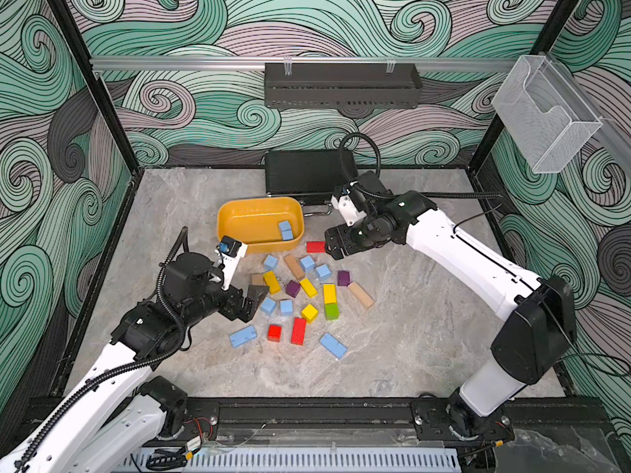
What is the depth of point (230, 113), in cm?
112.3
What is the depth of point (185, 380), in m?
0.806
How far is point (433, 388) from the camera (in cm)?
79.6
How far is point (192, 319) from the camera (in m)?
0.592
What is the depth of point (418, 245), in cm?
56.2
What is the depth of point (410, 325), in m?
0.886
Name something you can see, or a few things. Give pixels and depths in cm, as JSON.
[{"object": "yellow cube", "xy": [310, 313], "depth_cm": 88.3}, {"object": "red long block", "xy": [298, 331], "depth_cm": 87.4}, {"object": "red cube", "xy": [273, 332], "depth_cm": 85.9}, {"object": "purple cube", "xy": [292, 287], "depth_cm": 93.0}, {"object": "yellow block", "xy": [311, 291], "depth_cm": 93.8}, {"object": "black ribbed case", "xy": [306, 159], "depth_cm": 120.9}]
